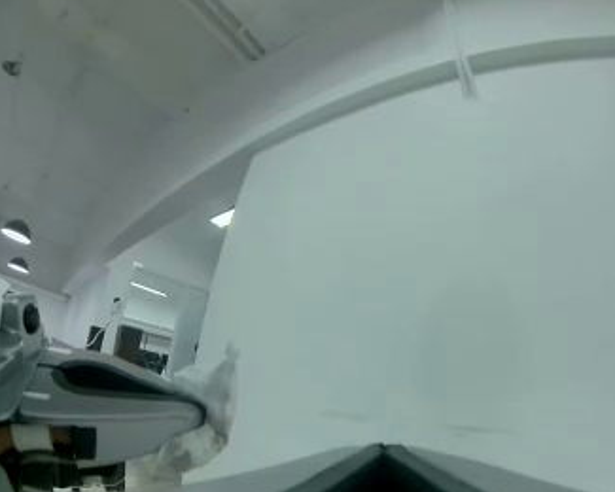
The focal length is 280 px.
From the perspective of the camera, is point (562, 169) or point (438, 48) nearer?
point (562, 169)

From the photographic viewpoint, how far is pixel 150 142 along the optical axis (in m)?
3.299

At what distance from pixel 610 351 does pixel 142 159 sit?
385.4 cm

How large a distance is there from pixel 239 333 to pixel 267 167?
0.683 metres

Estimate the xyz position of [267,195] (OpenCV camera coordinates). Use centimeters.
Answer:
(-15.2, -19.0, 112.6)

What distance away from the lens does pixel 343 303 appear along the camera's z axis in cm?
69.4

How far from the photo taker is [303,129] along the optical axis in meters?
1.190

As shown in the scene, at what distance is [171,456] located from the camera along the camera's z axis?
134mm

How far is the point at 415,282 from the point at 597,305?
0.380 m

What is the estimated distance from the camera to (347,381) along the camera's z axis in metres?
0.597

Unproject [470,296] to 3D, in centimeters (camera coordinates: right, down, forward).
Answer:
(32.5, 9.4, 50.5)

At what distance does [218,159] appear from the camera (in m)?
1.526

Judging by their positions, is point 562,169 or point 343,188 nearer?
point 562,169

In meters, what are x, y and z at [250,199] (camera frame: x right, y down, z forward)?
(-0.228, -0.186, 1.195)

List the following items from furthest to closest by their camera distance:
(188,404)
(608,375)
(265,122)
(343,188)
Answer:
1. (265,122)
2. (343,188)
3. (608,375)
4. (188,404)

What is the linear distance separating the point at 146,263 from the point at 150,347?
1.433m

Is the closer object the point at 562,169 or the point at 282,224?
the point at 562,169

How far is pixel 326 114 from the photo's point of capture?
3.642ft

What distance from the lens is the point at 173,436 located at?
0.138 m

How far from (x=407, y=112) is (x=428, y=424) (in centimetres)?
89.8

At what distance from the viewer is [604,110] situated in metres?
0.463

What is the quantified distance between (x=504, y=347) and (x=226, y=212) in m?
3.420

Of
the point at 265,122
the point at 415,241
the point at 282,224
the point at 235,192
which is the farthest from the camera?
the point at 235,192
